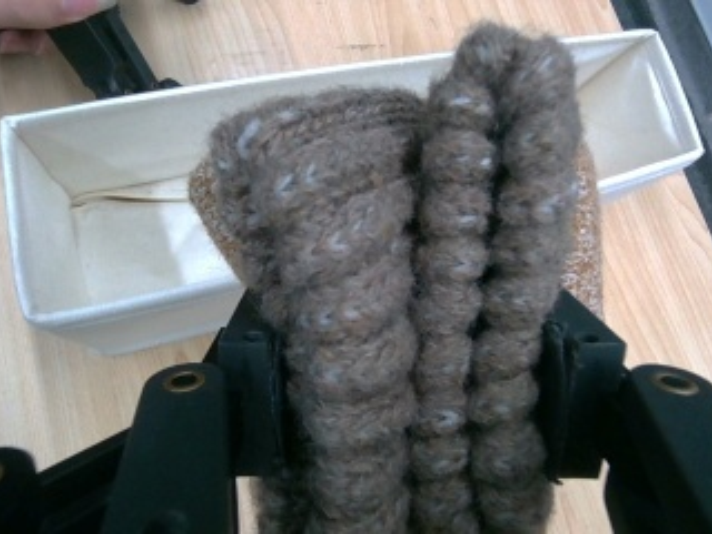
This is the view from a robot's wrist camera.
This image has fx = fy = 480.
Operator: How far is the spot at [99, 167] located from the box seen at [107, 256], in millimeters? Roughly is fine. Return JSON.
Robot: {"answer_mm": 55}
Operator: What distance separates the spot at [693, 65] from the spot at [668, 268], in millimeters? Roughly is fine. Return JSON.
Robot: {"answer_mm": 1252}
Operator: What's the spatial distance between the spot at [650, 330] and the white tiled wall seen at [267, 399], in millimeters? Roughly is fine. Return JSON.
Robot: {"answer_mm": null}
